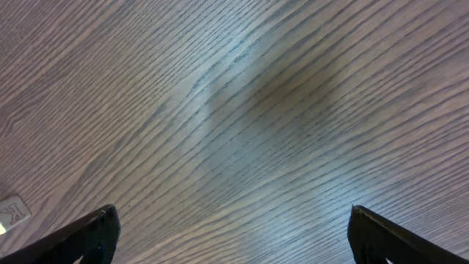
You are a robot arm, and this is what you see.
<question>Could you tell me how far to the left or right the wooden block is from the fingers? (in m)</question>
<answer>0.250 to the left</answer>
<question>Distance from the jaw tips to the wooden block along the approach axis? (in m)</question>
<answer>0.134</answer>
